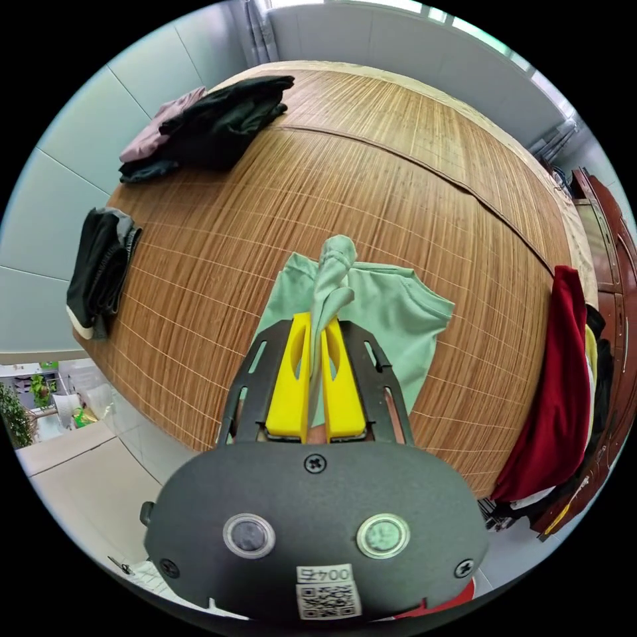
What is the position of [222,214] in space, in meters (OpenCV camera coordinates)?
(-0.220, -0.241, 0.338)

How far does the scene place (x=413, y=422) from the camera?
0.308 meters

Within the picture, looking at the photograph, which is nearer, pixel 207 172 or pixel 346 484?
pixel 346 484

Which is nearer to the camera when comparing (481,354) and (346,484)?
(346,484)

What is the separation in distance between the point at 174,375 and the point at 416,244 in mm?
592

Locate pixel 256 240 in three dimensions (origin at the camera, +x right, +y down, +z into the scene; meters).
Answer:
(-0.128, -0.163, 0.334)

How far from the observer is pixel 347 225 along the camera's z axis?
0.333 meters

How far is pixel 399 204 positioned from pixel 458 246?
16.6 cm

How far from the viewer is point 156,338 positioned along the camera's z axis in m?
0.328

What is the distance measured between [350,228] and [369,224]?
42 mm

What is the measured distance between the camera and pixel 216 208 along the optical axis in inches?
13.35

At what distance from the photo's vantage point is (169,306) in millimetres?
331

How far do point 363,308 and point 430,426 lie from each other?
301 millimetres

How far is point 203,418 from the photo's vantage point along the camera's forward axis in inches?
12.52

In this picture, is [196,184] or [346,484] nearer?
[346,484]

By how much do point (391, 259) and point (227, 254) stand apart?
1.075 ft

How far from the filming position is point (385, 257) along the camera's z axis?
0.331 m

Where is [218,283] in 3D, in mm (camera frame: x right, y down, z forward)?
(-205, -80, 332)

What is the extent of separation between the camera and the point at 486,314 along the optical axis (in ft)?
1.091

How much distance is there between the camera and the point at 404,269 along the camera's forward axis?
307 mm

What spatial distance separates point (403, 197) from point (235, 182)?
39.5 centimetres
